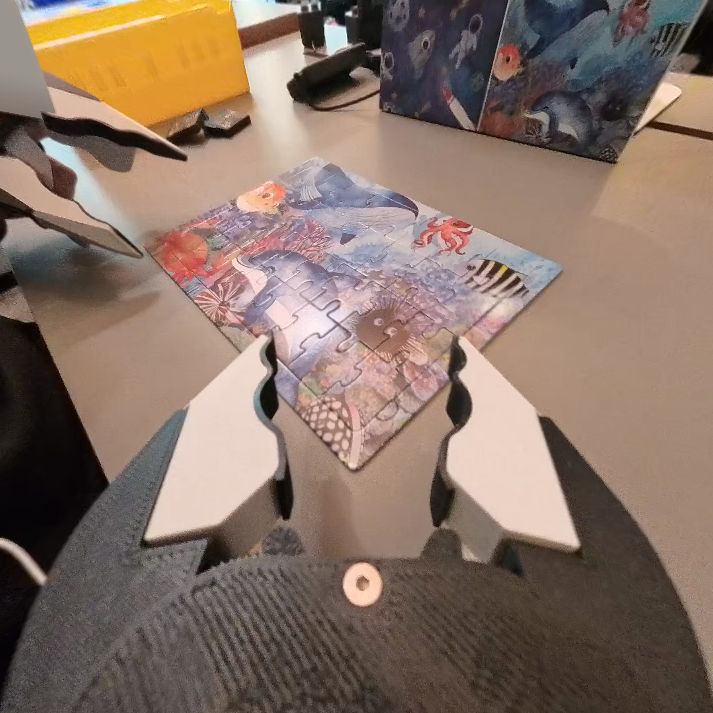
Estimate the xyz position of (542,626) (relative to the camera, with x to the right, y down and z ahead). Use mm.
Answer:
(27, 38, 44)

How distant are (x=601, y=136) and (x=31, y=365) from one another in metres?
0.51

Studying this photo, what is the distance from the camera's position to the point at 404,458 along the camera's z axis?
171 millimetres

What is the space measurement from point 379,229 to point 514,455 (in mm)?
256

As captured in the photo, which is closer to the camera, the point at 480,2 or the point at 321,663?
the point at 321,663

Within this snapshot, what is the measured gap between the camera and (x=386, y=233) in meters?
0.28

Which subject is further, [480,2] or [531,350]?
[480,2]

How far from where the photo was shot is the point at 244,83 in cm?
53.6

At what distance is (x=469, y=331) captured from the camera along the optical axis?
0.21 metres

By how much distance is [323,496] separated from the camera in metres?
0.16

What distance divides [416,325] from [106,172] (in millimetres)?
456

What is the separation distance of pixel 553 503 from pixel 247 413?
0.248 ft

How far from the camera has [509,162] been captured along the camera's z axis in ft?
1.10

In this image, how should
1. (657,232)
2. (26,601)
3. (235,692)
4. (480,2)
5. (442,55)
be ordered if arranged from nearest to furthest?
(235,692) → (26,601) → (657,232) → (480,2) → (442,55)

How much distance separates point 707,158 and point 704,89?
0.18 meters

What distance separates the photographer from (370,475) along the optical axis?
0.17m

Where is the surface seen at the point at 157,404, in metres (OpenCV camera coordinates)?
(-0.127, 0.031, 0.209)

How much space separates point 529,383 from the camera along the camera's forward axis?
0.614ft

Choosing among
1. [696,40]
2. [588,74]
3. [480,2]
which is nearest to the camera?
[588,74]

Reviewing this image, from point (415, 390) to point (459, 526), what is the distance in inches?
4.89

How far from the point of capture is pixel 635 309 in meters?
0.21

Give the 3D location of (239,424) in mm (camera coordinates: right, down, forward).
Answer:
(-30, 18, 85)

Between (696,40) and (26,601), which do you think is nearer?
(26,601)
